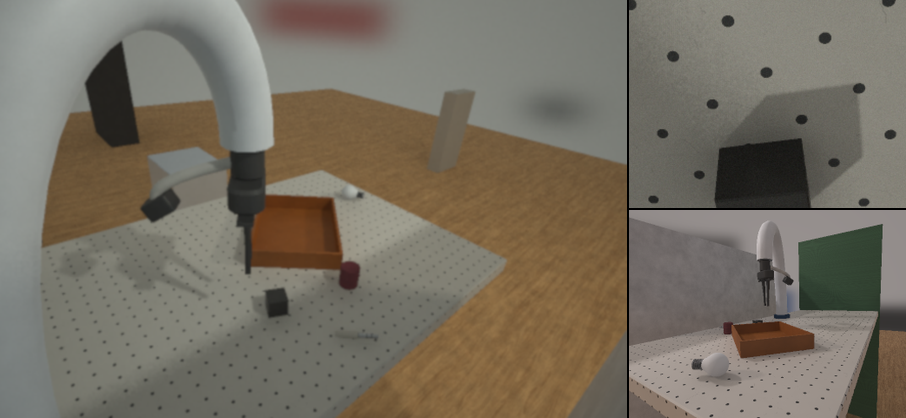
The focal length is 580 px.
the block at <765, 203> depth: 18 centimeters
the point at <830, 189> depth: 22 centimeters
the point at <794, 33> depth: 19 centimeters
